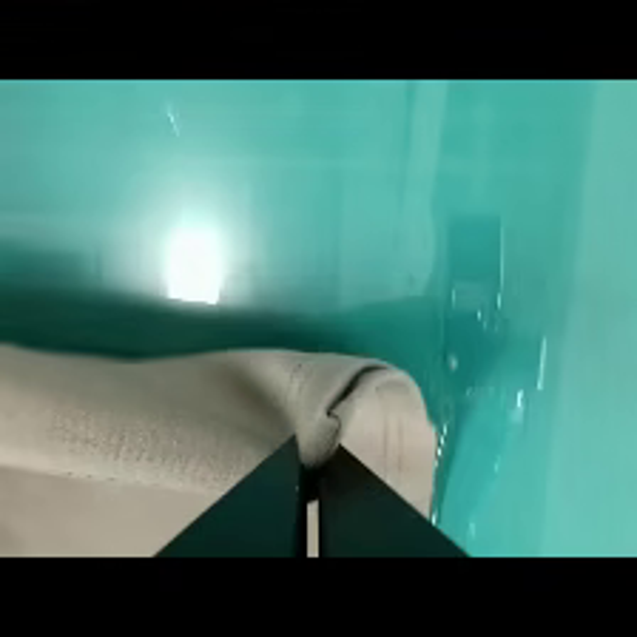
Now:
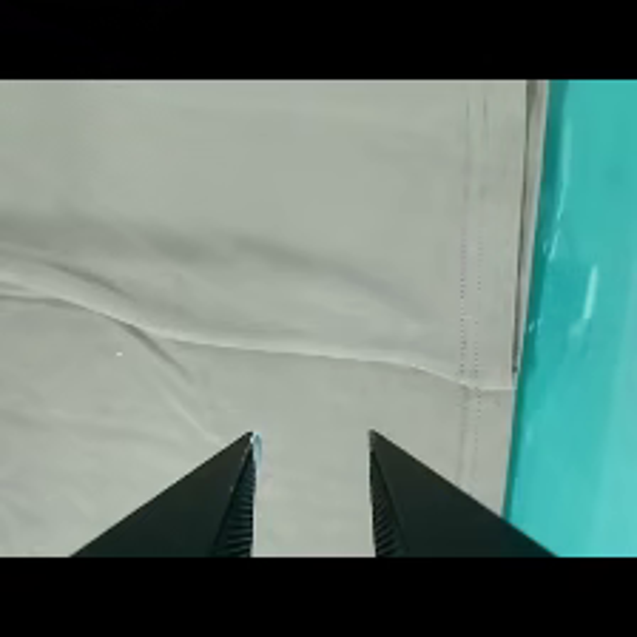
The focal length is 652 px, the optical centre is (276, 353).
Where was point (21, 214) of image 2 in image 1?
out of view
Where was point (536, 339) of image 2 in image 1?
out of view
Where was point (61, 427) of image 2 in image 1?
out of view
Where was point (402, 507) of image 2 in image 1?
on the gripper
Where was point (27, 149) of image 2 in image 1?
out of view
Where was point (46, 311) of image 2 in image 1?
out of view
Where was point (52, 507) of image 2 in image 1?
out of view
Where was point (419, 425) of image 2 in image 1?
out of view
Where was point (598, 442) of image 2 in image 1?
out of view
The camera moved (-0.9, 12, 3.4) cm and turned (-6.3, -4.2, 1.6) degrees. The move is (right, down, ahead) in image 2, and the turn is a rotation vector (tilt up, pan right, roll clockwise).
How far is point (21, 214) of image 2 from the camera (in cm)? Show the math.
Same point in image 1: out of view, so can't triangulate
Estimated depth ~ 35.0 cm
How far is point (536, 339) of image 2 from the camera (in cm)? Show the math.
Same point in image 1: out of view, so can't triangulate
Estimated depth ~ 29.9 cm
